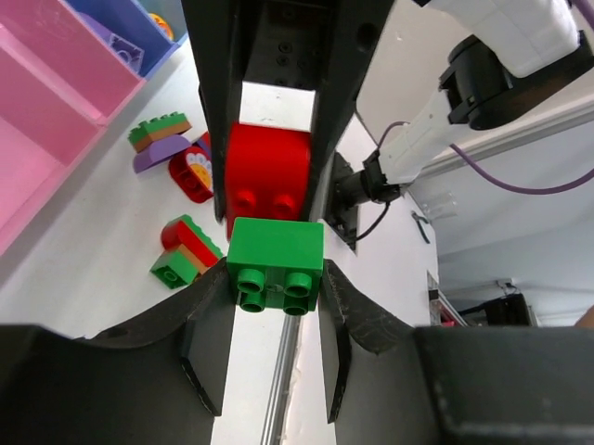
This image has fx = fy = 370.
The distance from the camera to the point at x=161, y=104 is 44.0 centimeters.
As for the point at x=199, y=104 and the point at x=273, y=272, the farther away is the point at x=199, y=104.
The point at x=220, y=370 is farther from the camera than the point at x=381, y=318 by 2.9 centimeters.
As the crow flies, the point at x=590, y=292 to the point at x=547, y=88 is 283.9 centimeters.
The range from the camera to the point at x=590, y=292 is 246.5 centimeters.
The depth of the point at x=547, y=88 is 35.3 centimeters.
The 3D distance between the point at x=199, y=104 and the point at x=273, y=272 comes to 42.9 centimeters.
